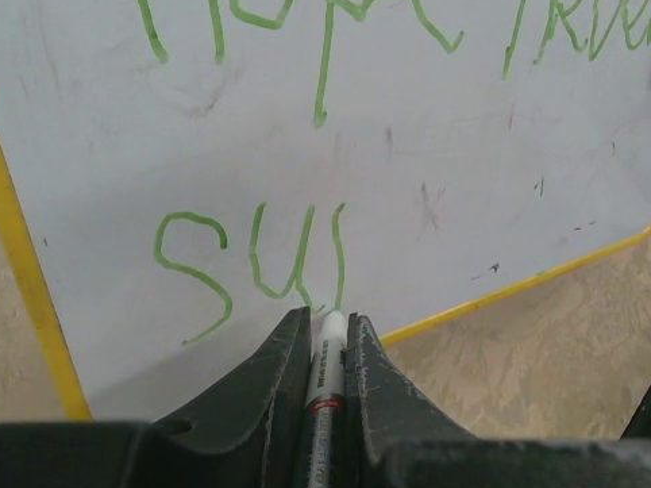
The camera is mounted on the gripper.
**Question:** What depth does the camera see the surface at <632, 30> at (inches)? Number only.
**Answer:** 7.8

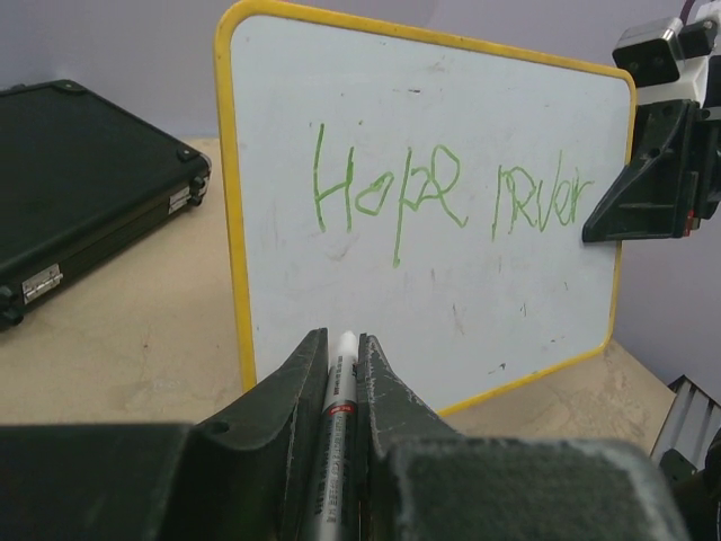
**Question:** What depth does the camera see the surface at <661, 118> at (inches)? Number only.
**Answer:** 12.5

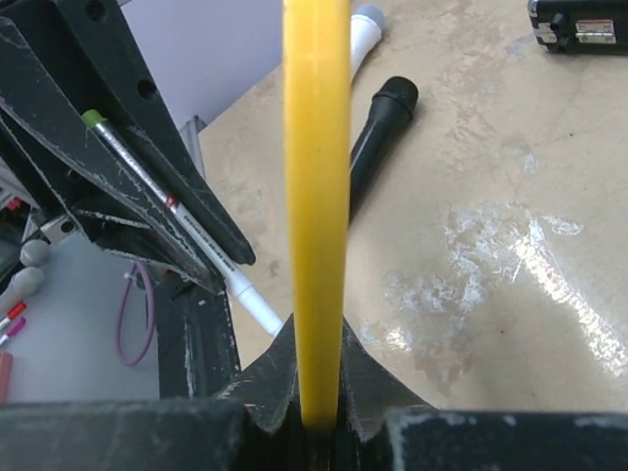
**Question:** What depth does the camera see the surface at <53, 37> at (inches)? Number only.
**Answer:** 7.2

